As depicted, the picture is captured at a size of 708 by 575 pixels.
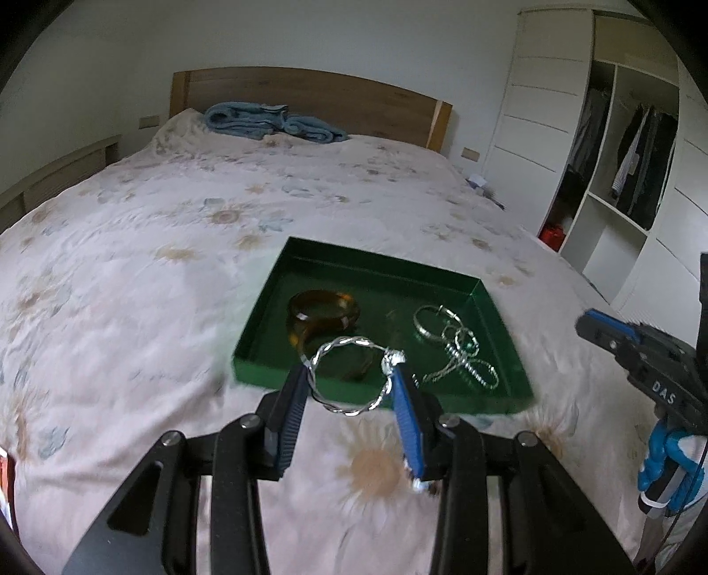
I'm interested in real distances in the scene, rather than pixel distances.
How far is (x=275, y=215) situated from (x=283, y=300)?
252 mm

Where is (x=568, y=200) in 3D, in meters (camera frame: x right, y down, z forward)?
(1.433, -0.641, 1.270)

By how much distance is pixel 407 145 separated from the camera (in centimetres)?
144.7

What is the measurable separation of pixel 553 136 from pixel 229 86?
2.062 m

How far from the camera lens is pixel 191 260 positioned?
1.083 ft

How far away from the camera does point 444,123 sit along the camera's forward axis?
5.037ft

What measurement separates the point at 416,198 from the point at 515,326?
1.846ft

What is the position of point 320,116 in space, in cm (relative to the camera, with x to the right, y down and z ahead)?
(-18.7, -110.8, 139.0)

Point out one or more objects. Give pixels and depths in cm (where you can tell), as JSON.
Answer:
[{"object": "green tray", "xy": [372, 261], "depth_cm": 38.5}, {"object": "amber bangle", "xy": [323, 310]}, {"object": "silver chain", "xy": [469, 367]}, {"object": "wooden headboard", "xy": [309, 92], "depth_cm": 128.7}, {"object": "twisted silver bangle", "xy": [335, 342]}, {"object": "open wardrobe", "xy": [619, 177]}]

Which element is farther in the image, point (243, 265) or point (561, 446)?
point (243, 265)

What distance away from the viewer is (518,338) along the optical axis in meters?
0.343

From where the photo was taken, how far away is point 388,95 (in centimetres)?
137.7

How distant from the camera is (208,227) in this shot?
1.347 ft

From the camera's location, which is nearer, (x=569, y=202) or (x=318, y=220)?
(x=318, y=220)

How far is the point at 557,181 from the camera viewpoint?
47.65 inches

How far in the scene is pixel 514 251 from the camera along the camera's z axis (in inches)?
24.85

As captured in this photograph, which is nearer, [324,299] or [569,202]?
[324,299]

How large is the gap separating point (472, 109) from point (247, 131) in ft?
5.293
